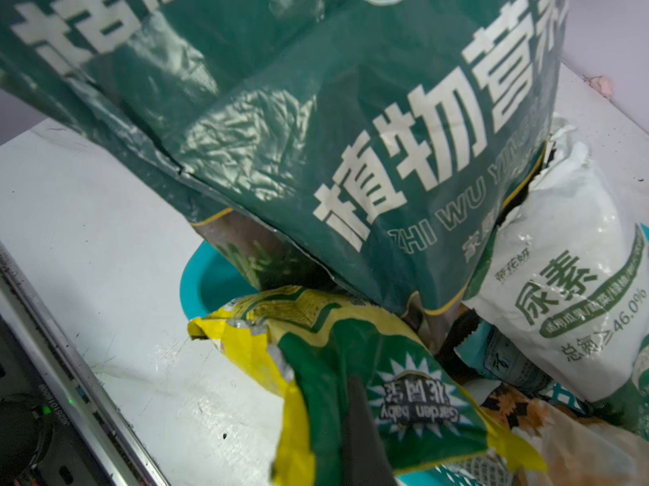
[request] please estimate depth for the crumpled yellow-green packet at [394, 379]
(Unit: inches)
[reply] Looks like 3.6 in.
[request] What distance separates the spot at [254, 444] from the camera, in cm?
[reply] I'd estimate 26.6 cm.
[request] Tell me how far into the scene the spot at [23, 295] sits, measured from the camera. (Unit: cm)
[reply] It's 28.7 cm away.
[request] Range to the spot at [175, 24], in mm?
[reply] The spot at [175, 24] sits about 82 mm away.
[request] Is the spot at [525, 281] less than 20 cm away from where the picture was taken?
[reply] yes
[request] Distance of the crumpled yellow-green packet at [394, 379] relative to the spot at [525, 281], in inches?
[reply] ~4.5 in
